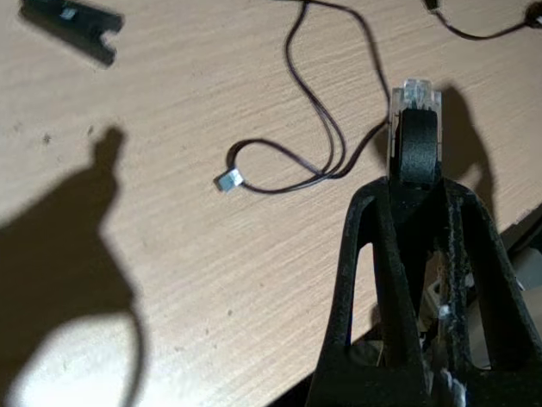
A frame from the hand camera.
<question>Can you estimate how far point (x=192, y=36) is from point (x=247, y=30) (m)? Leave out the unit.</question>
<answer>0.048</answer>
<question>what is distance of point (x=28, y=109) to the camera
Use m. Leave out the unit.</question>
<answer>0.398</answer>
<question>How far away from the viewer does point (x=247, y=30) sit (m)? Leave out the unit.</question>
<answer>0.479</answer>
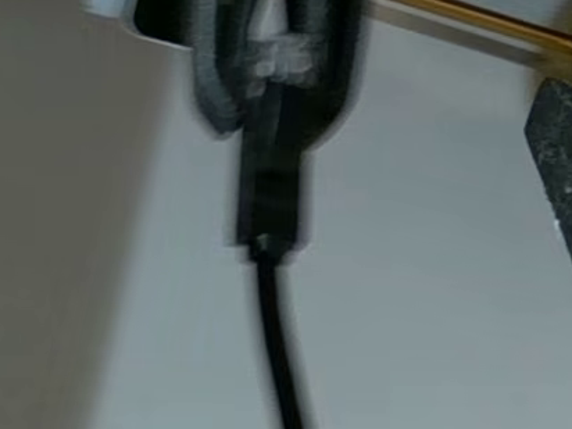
<question>Can you estimate how far point (x=475, y=121) is from point (x=243, y=396) (m)? Leave out the unit.</question>
<answer>0.277</answer>
<question>what is distance of point (x=475, y=121) to the camera
Use m. Leave out the unit.</question>
<answer>0.670</answer>
<question>How far away from the viewer does point (x=403, y=308) sit (m)? Leave out the unit.</question>
<answer>0.579</answer>
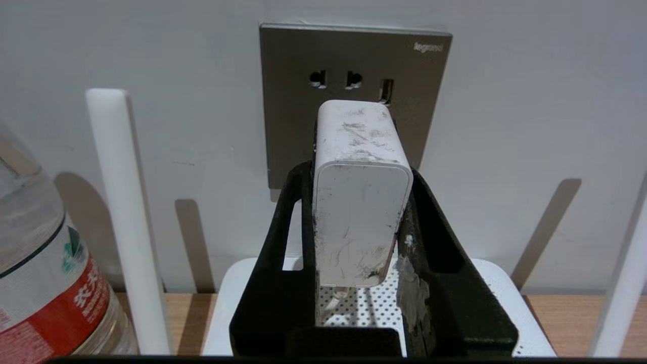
<question>Can you estimate how far the adapter at (x=359, y=192) is from the wall socket at (x=354, y=66) (m)? Leave out the unit.</question>
<answer>0.089</answer>
<question>what is distance of point (x=621, y=83) to the camera
Use m. Leave out the unit.</question>
<answer>0.191</answer>
<question>How far away from the viewer does the wall socket at (x=354, y=66) sit (m)? Leave out the unit.</question>
<answer>0.163</answer>
